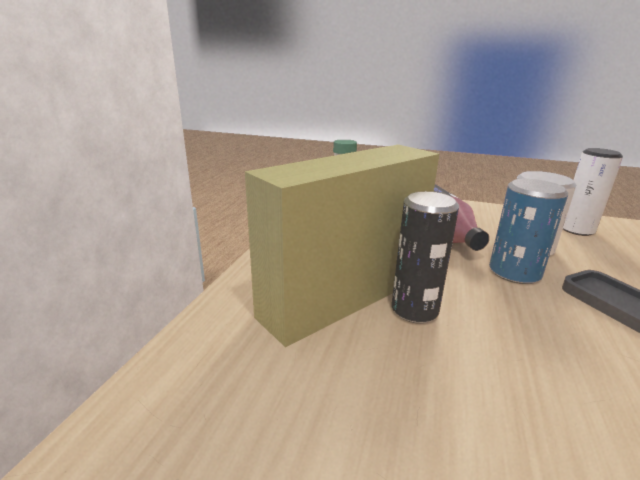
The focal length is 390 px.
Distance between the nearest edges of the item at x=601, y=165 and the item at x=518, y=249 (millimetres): 167
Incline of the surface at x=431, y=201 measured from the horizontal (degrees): 1
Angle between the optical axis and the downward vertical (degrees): 64
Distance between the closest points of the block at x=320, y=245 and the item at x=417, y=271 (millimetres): 13
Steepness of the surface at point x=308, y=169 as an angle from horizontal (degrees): 0
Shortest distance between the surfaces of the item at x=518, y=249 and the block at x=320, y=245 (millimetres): 101
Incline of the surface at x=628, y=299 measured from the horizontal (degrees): 2
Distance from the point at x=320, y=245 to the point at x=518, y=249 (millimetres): 270
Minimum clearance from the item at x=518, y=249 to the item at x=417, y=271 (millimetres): 120
